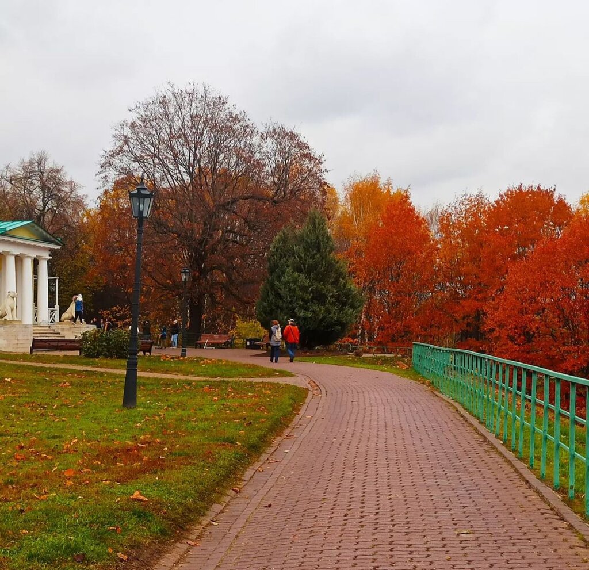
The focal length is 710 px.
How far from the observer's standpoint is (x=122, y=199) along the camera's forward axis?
47.2m

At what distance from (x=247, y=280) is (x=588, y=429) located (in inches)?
1408

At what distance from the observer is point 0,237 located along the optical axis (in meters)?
38.5

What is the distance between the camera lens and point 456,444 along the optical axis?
1044 centimetres

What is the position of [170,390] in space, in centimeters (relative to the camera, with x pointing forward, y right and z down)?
(1770, -307, 263)

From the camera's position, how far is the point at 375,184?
186 feet

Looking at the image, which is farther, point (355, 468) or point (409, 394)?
point (409, 394)

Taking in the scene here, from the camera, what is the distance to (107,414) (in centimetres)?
1284

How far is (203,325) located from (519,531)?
53635mm

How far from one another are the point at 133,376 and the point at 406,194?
33.9 m

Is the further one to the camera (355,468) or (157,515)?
(355,468)

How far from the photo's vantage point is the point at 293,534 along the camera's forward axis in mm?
6172

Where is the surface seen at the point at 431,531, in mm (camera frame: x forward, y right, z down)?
(6062, 1165, 2091)

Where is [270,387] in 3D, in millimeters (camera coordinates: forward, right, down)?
(18234, -625, 2630)

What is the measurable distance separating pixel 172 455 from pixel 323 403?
716 cm

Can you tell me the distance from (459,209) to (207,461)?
39.4 meters

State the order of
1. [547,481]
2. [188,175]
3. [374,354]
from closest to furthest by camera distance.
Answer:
[547,481] → [374,354] → [188,175]

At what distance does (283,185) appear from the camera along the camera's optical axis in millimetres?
43375

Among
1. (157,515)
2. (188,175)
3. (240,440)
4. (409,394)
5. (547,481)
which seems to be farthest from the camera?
(188,175)

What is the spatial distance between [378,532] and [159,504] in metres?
2.18

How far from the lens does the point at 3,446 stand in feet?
31.3

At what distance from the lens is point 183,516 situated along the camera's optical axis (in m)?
6.83

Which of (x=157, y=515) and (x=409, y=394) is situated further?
(x=409, y=394)
